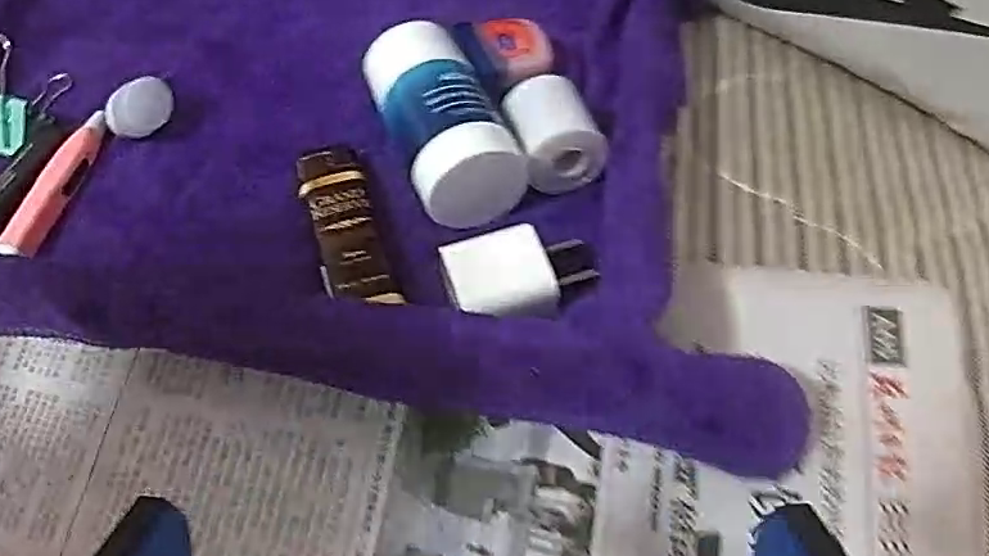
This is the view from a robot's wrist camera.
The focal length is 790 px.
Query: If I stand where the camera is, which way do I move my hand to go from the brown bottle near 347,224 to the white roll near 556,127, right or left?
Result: right
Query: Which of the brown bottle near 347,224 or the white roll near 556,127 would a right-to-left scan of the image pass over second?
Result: the brown bottle
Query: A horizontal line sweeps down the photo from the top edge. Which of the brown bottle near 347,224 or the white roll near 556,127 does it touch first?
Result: the white roll
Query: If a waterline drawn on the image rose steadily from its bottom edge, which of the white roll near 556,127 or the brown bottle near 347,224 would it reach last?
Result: the white roll
